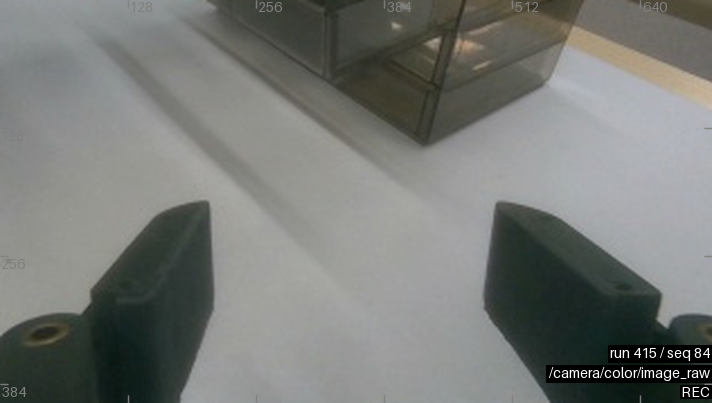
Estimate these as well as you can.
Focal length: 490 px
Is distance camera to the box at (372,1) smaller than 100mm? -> No
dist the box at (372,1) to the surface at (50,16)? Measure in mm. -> 298mm
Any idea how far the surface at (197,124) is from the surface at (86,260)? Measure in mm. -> 109mm
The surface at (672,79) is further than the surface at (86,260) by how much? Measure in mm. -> 209mm
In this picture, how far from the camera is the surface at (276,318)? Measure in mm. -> 196mm
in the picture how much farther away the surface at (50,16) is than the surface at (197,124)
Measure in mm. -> 75mm
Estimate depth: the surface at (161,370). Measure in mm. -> 67mm
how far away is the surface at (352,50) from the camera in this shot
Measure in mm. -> 208mm
